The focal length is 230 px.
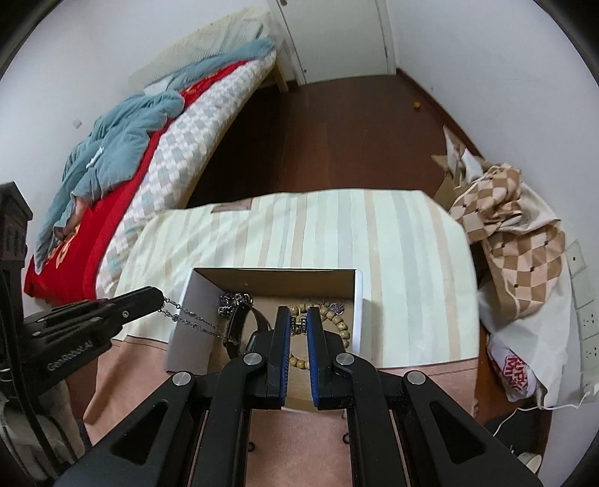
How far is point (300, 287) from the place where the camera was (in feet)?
0.78

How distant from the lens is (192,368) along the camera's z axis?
219 mm

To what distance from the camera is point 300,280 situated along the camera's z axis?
221 millimetres

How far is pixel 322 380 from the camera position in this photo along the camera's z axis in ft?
0.23

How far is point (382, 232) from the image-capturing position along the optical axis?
0.27 m

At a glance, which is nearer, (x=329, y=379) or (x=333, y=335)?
(x=329, y=379)

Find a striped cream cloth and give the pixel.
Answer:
(337, 224)

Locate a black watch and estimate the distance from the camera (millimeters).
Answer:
(239, 326), 260 millimeters

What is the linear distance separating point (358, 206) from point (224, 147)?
56.34 inches

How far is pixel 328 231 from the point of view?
29.8 cm

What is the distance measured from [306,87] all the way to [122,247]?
2.03 m

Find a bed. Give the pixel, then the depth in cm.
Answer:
(149, 131), 58.3 cm

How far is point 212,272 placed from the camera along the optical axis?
241 mm

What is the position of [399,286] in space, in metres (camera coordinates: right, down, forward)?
(0.113, 0.035, 0.237)

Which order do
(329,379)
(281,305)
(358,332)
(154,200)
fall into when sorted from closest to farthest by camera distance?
1. (329,379)
2. (358,332)
3. (281,305)
4. (154,200)

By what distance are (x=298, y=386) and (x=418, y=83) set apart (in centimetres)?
195.2

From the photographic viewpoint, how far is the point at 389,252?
259 millimetres

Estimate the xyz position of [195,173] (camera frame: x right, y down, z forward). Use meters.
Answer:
(-0.293, -0.232, 0.589)

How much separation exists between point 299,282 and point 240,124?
1.75 m

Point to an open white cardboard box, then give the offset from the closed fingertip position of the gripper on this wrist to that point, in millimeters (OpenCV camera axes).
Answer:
(179, 329), offset (-125, 43, 82)

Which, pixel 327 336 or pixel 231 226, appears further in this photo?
pixel 231 226
